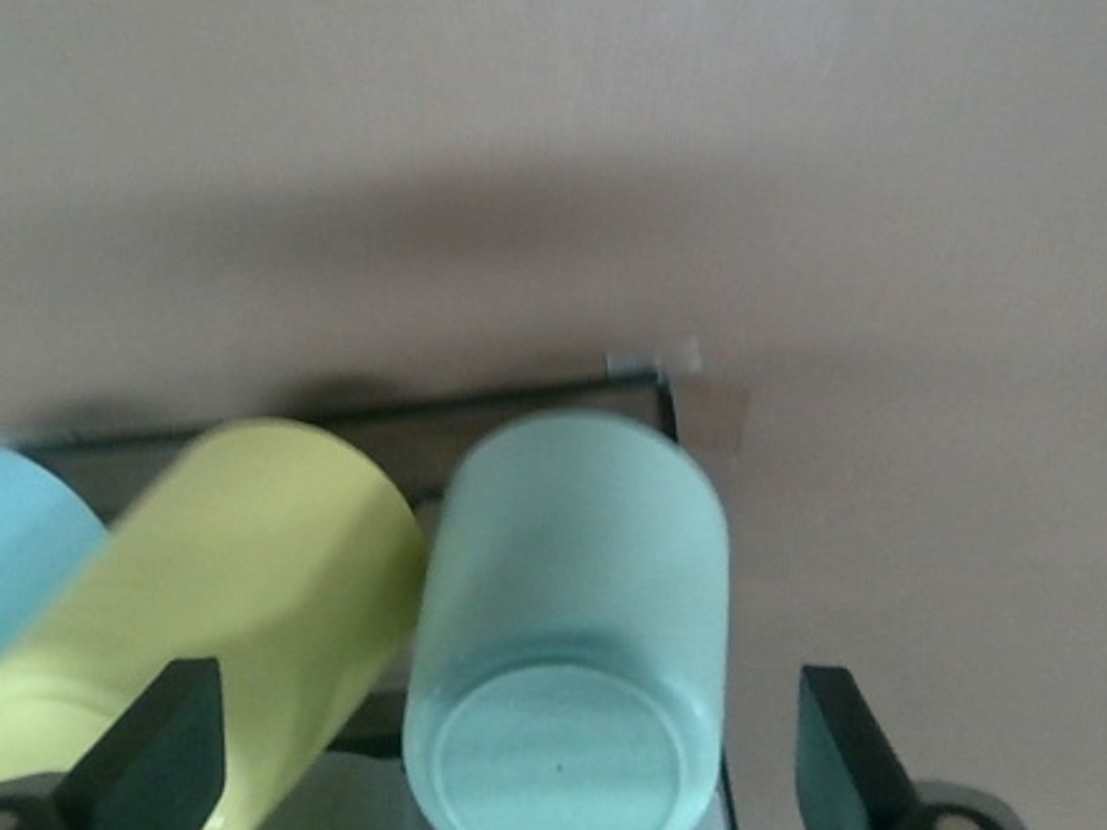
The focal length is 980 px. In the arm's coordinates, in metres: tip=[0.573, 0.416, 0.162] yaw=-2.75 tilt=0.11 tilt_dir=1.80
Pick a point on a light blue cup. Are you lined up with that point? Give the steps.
Light blue cup: pixel (563, 720)
Going straight down, the gripper lands at: (519, 687)
Offset right in the picture ≈ 0.007 m
Offset up in the picture ≈ -0.006 m
Picture right, in the arm's axes = (cos(yaw), sin(yaw)) = (cos(-2.75), sin(-2.75)) = (-0.924, -0.382)
Picture up, in the arm's axes = (-sin(yaw), cos(yaw)) = (0.382, -0.924)
Move = offset right · picture right + offset up · picture up = 0.007 · (-0.924, -0.382) + (-0.006) · (0.382, -0.924) = (-0.009, 0.003) m
New position = tip + move = (0.573, 0.416) + (-0.009, 0.003) = (0.564, 0.419) m
Length of the move = √((-0.009)² + 0.003²) = 0.009 m
Lined up (within 0.02 m)? 0.009 < 0.02, so yes
